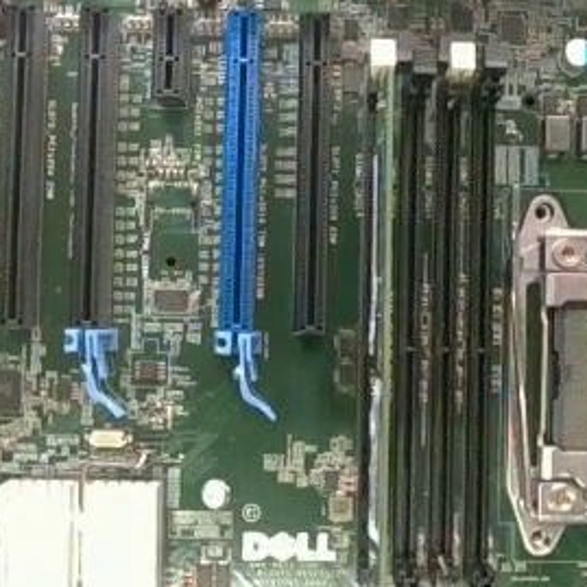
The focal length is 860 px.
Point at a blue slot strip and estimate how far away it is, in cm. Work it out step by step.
Position in the image: (236, 339)
Edge pixels: (231, 12), (246, 402)
Size in the image = sqrt((246 - 231)^2 + (402 - 12)^2) = 390 px
Physical size: about 10.8 cm
Depth = focal length * physical size / size in the image = 860 * 10.8 / 390 = 23.8 cm
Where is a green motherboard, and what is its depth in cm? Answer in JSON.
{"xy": [280, 496], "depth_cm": 24.6}
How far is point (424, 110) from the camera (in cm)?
24.7
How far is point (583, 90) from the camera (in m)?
0.252
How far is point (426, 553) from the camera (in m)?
0.243
